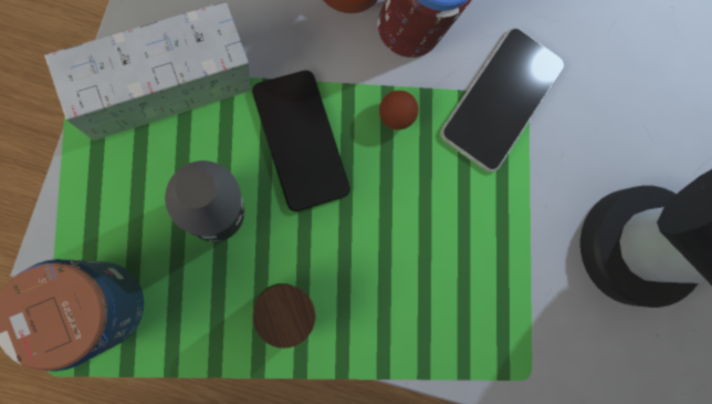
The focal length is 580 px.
How far is the surface at (117, 90) away from the surface at (56, 106) in metres? Digits only.

0.918

The phone at (301, 141) to the ball at (398, 110), how far in metres? Digits only.

0.109

what is distance of the ball at (398, 110) to the camera
Give it in metres. Digits only.

0.613

The phone at (301, 141) — depth in metres? Digits only.

0.626

How far off is the surface at (86, 28) from the surface at (485, 376) in metres? Digits only.

1.198

Could you estimate how far the surface at (485, 376) is from the camera in metres? Digits only.

0.638

Find the real distance, not the image one, between the surface at (35, 86) and the surface at (417, 55). Give it in metres. Digits only.

1.034

